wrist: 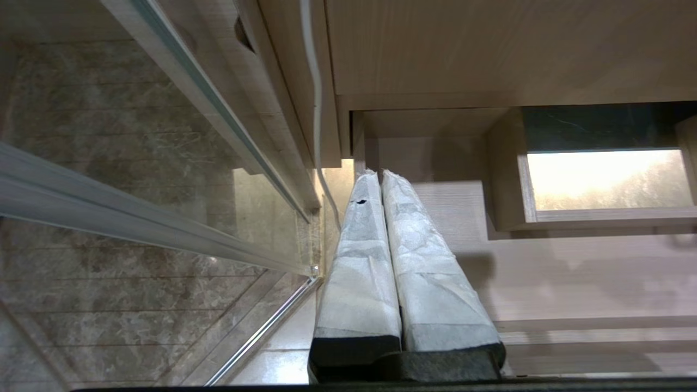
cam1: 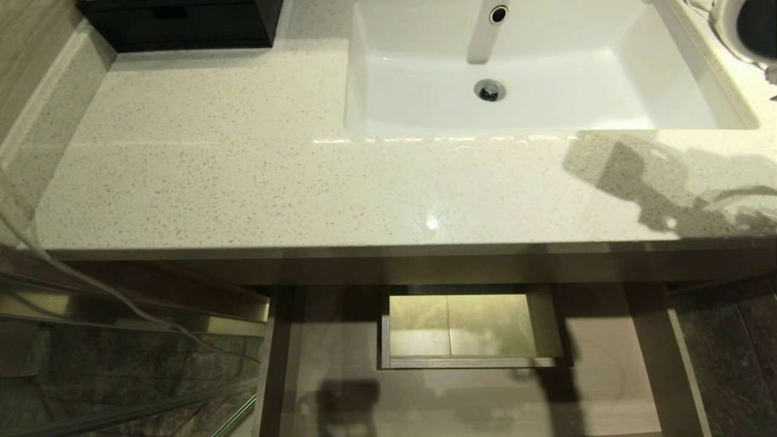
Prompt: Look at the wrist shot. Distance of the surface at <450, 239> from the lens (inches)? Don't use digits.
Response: Twenty-five inches

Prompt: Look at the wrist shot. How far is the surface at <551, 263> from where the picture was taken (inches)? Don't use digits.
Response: Twenty-four inches

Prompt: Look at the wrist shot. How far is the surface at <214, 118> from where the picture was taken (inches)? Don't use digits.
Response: Eleven inches

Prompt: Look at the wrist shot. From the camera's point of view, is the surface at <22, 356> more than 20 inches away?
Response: Yep

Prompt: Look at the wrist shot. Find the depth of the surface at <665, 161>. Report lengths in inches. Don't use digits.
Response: Twenty-seven inches

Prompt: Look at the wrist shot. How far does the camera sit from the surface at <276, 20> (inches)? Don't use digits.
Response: Twelve inches

